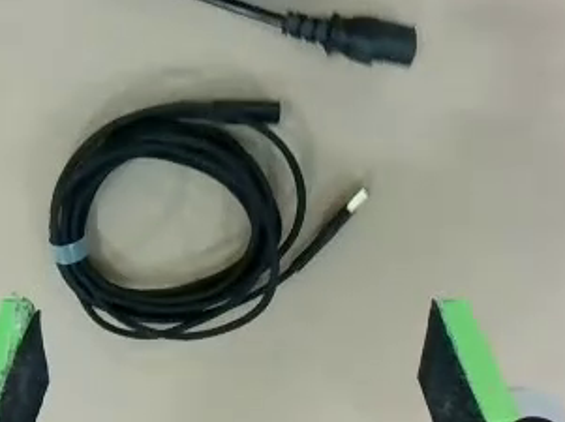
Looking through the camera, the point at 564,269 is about 15.7 in away.
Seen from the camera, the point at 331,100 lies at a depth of 13.3 in.
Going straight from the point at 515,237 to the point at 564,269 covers 1.8 in.
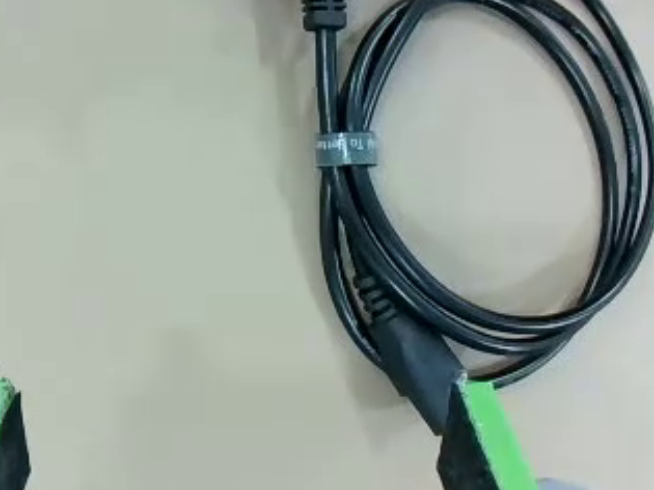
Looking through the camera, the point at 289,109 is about 9.8 in away.
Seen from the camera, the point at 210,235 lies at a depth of 9.5 in.
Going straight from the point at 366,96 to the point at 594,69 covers 4.4 in.
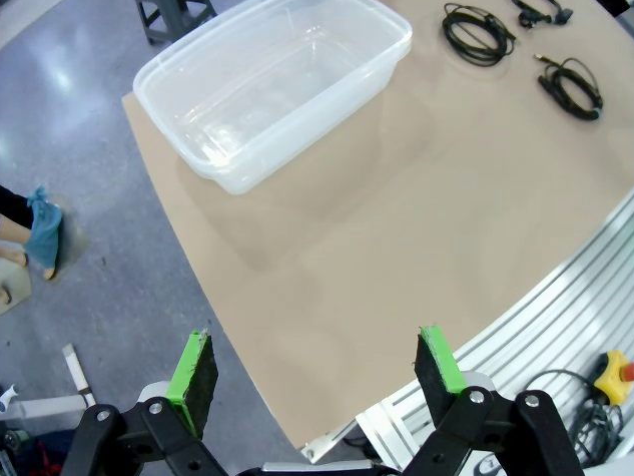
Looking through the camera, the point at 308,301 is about 16.8 in away.
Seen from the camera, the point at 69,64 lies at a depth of 69.6 in.
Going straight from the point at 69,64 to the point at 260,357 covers 94.9 in.
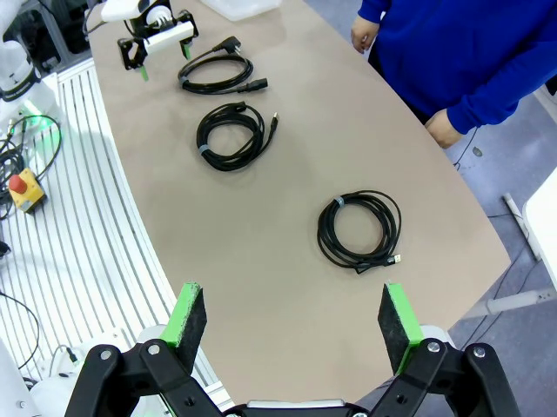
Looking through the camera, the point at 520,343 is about 52.0 in away.
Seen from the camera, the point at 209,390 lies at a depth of 20.8 in.
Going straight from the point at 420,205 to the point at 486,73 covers 13.5 in.
